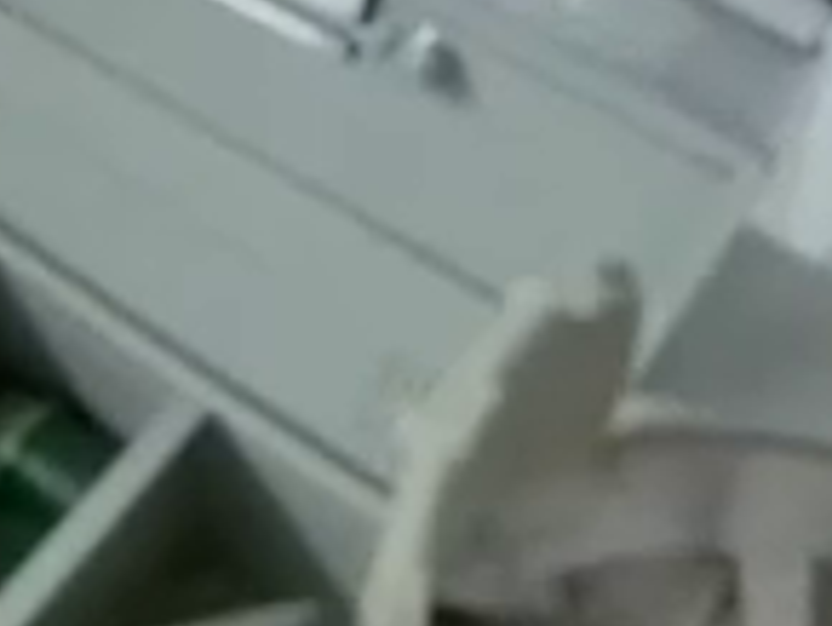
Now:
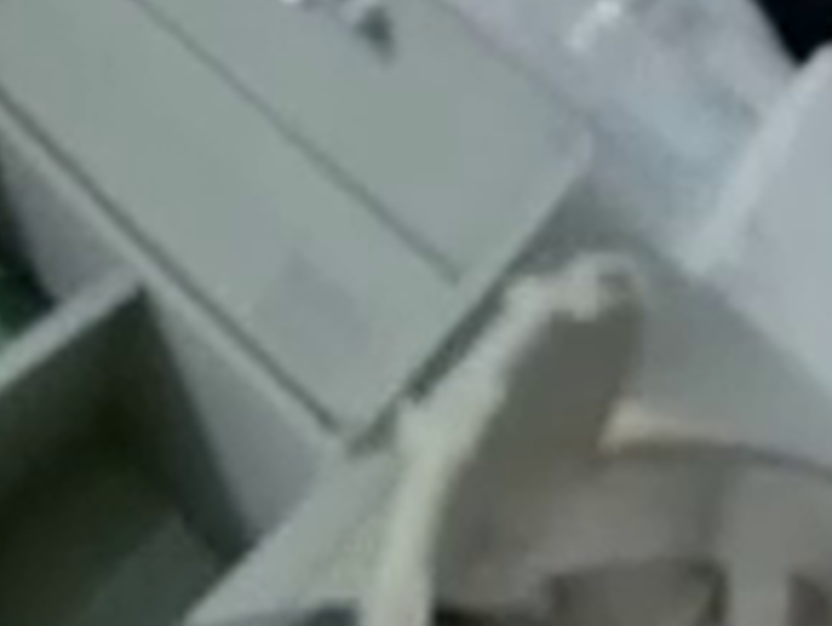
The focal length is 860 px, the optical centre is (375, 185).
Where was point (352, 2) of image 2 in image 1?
[409, 44]
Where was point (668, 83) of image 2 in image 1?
[692, 33]
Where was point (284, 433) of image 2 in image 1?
hidden
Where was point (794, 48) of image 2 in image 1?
out of view
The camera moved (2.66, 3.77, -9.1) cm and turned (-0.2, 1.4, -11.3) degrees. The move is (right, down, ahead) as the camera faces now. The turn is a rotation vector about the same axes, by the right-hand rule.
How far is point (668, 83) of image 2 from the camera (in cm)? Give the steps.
In image 1: (692, 33)
Lens distortion: too large to triangulate
Depth by eye ~ 147.2 cm
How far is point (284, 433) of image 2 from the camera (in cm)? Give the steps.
In image 1: hidden, so can't triangulate
Depth by eye ~ 59.1 cm
